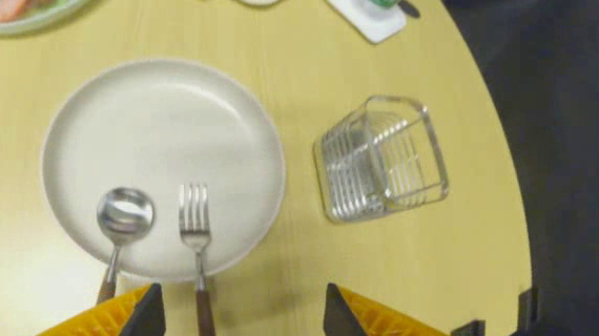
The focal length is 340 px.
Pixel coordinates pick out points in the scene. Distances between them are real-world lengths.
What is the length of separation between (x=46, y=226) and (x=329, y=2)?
48.6 centimetres

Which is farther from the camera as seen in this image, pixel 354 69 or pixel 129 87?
pixel 354 69

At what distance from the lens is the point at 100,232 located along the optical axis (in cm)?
23.0

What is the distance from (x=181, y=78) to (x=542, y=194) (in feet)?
3.305

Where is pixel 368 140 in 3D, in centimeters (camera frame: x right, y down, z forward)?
(5.7, -2.6, 28.0)

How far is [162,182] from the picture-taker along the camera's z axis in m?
0.270

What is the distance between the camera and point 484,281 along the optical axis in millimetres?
389

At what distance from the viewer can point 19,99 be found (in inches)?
9.36

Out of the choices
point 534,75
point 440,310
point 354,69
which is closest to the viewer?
point 440,310

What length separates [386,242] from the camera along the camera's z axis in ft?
1.123

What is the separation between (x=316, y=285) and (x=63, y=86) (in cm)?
31.9

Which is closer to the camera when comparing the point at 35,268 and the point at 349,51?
the point at 35,268

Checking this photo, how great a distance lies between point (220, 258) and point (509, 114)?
41.61 inches

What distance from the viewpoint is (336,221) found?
320 millimetres

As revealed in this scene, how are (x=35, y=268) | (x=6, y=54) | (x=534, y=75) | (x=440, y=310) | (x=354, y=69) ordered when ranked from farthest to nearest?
(x=534, y=75) → (x=354, y=69) → (x=440, y=310) → (x=6, y=54) → (x=35, y=268)

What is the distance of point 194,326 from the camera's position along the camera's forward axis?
0.789ft

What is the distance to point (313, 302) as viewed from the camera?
0.288 metres

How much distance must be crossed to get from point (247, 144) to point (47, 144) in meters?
0.175

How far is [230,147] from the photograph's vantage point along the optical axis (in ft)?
0.998

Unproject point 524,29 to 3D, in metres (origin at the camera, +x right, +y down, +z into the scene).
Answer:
(0.737, -0.493, 0.839)

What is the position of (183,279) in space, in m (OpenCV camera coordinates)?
(-0.082, 0.094, 0.227)

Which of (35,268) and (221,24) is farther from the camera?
(221,24)

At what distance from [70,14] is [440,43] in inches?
23.29
